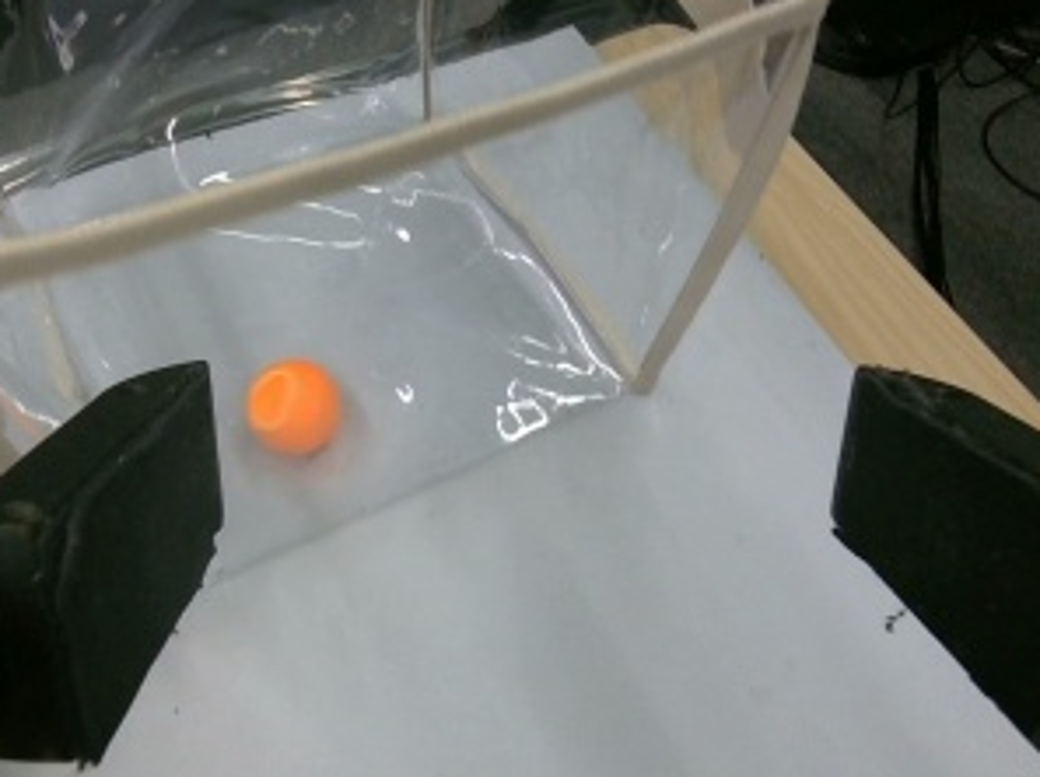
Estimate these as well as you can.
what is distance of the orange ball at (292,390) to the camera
Around 31.6cm.
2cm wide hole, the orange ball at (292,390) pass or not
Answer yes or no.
No.
